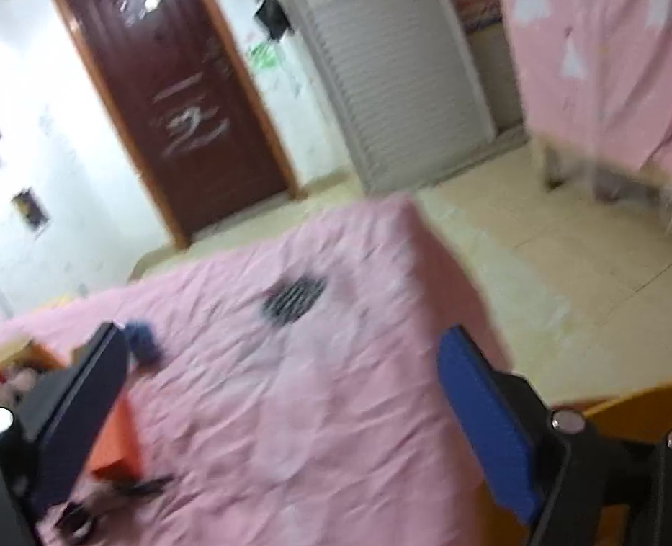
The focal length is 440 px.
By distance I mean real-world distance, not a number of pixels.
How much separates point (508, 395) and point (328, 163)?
2.739 meters

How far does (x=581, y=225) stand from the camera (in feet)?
4.778

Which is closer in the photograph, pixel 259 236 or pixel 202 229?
pixel 259 236

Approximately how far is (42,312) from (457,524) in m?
0.548

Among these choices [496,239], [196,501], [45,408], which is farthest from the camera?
[496,239]

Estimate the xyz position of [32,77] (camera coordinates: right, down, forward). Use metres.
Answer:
(-1.764, -1.114, 1.965)

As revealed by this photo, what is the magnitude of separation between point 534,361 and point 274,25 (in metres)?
1.733

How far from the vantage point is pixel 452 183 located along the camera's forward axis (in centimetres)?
214.8

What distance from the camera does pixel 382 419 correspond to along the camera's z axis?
0.201 metres

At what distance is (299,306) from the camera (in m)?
0.310

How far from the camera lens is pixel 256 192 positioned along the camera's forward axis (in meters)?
2.760

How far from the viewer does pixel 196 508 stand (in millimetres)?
185

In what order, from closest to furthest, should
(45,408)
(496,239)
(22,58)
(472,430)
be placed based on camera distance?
(45,408) < (472,430) < (496,239) < (22,58)

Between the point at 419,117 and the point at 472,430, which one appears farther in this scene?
the point at 419,117

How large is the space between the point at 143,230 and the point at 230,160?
738mm

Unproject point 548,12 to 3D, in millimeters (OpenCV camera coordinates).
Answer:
(764, -850, 1203)

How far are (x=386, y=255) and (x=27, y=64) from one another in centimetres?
270.4

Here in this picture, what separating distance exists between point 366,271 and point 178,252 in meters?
2.650

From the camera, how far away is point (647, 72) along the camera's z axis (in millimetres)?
938

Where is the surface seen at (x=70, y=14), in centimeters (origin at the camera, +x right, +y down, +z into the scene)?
(-157.1, -152.5, 197.1)

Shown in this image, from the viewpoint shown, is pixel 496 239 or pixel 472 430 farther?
pixel 496 239

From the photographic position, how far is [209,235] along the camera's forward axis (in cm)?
280.5

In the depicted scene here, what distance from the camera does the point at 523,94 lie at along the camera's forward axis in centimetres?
154.2
